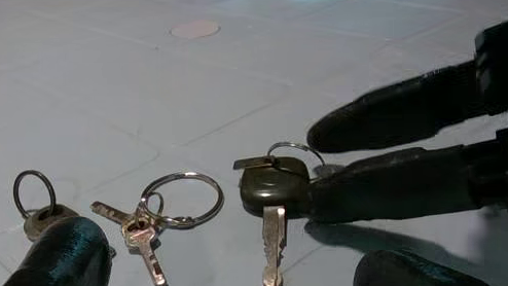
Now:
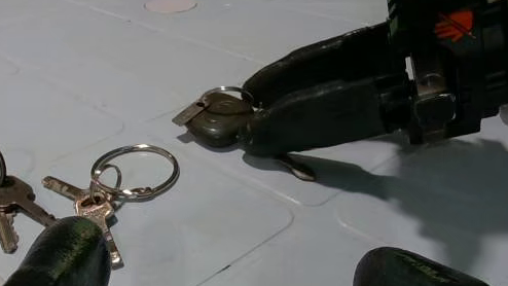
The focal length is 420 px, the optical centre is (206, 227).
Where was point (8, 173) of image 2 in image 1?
[57, 202]
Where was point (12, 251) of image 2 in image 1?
hidden
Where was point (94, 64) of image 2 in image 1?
[127, 92]
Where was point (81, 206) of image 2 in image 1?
[127, 230]
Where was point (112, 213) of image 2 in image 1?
[156, 237]
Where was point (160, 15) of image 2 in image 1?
[187, 41]
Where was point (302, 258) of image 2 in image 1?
[337, 276]
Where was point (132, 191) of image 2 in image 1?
[173, 219]
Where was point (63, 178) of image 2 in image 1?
[109, 203]
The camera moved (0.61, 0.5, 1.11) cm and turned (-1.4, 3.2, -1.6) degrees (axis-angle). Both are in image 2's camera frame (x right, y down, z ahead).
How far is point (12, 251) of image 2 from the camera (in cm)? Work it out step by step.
Match in image 1: hidden, so can't triangulate
Depth by eye ≈ 17.2 cm
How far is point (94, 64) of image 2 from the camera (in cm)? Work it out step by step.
Match in image 1: (127, 92)
Lens distortion: small
Without the rotation = (127, 92) rotated by (1.4, -3.2, 1.6) degrees = (106, 76)
Parallax in x = 106 - 94 = 12 px
Pixels from centre = 106 - 206 = -100 px
Depth = (focal length × move right - pixels from centre × move ahead) / parallax = (420 × 0.61 - (-100) × 1.11) / 12 = (256.2 - (-111)) / 12 = 367.2 / 12 = 30.6 cm
